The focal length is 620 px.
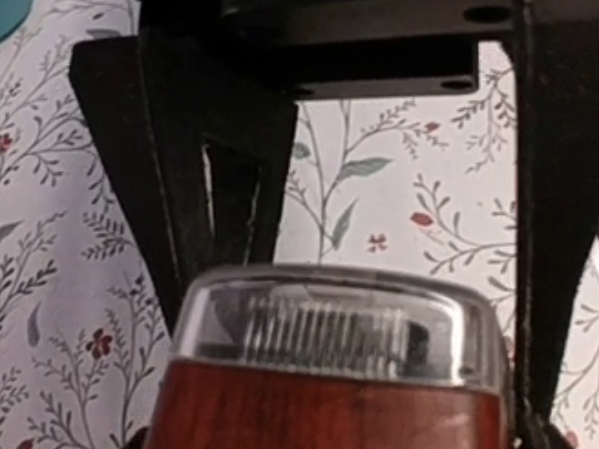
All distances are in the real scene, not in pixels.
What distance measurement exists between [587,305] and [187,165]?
0.221 m

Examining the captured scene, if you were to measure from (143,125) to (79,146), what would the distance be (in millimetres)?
271

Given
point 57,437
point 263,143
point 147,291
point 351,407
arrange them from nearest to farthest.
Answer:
point 351,407
point 263,143
point 57,437
point 147,291

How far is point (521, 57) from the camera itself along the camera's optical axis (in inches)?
3.18

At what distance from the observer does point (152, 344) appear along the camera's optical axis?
0.284 m

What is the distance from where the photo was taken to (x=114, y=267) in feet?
1.015

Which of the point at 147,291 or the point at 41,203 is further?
the point at 41,203

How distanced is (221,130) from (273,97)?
2.6 cm

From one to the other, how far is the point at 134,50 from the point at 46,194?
0.264 metres

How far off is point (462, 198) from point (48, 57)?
299 mm

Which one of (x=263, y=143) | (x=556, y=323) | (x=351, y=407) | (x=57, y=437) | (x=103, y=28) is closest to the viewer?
(x=351, y=407)

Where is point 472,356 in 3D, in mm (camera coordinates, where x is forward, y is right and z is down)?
(65, 18, 15)

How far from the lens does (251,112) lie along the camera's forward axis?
0.141 meters

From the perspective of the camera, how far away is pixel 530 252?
0.293ft

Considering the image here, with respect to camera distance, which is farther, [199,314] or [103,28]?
[103,28]

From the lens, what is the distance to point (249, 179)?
150 mm

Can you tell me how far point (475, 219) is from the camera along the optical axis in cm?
30.0

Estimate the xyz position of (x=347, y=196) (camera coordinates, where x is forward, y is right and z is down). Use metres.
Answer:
(0.316, 0.025, -0.014)

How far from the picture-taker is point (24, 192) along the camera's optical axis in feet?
1.124

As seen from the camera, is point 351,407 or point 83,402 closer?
point 351,407

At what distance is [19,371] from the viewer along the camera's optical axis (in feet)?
0.926

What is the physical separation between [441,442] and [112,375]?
0.246 metres

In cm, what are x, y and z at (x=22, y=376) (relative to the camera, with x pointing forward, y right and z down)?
(28.1, -13.5, 7.7)
